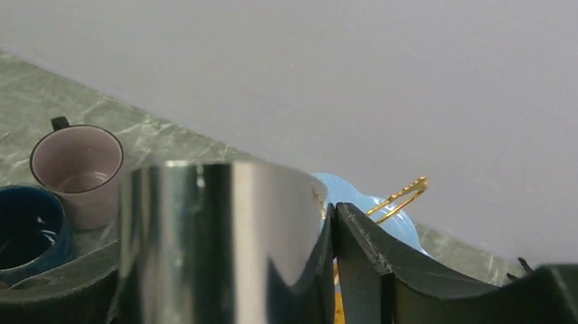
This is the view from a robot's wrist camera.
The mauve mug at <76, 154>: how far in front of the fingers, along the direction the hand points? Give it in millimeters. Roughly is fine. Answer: 220 millimetres
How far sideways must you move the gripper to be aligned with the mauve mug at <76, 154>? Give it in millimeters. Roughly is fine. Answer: 229 millimetres left
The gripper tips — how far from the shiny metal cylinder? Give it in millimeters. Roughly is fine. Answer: 66 millimetres
